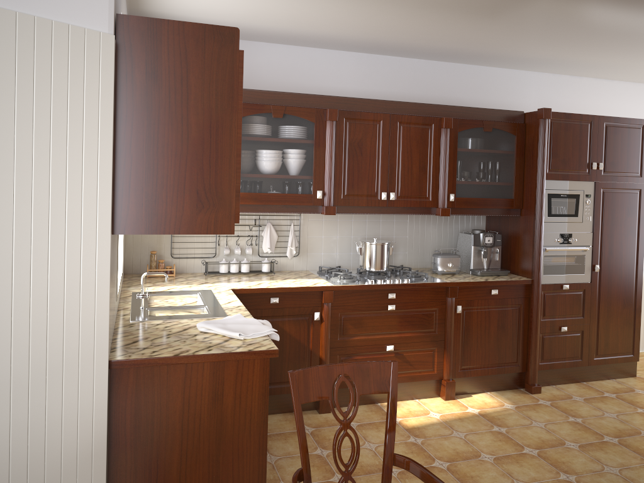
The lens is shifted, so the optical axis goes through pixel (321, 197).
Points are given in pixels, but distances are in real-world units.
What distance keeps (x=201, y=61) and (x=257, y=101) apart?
1452 millimetres

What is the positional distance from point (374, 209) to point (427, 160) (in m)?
0.52

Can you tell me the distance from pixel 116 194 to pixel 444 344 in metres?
2.63

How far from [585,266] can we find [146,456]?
3419mm

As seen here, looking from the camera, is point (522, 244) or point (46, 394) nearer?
point (46, 394)

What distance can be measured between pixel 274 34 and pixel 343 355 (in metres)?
2.17

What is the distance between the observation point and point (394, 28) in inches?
138

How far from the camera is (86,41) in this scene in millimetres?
1809

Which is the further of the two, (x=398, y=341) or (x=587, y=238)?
(x=587, y=238)

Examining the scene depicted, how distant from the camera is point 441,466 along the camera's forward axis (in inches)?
114

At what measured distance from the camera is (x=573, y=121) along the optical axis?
4.10 m

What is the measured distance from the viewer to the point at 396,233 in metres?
4.32

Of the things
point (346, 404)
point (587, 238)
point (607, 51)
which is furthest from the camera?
point (587, 238)

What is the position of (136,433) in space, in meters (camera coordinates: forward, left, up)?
(2.00, 0.67, -0.85)

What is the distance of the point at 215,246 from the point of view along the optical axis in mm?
3887

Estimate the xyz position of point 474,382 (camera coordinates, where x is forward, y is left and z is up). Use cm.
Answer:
(393, -108, -131)

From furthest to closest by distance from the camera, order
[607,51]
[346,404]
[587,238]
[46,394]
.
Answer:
1. [587,238]
2. [607,51]
3. [346,404]
4. [46,394]

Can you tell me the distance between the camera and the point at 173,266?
3698 mm

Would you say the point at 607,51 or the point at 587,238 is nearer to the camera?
the point at 607,51

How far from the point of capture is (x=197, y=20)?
11.3ft

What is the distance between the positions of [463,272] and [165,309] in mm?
2361

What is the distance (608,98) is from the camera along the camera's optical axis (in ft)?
16.1

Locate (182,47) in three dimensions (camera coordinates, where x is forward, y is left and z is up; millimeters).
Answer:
(2027, 508, 545)
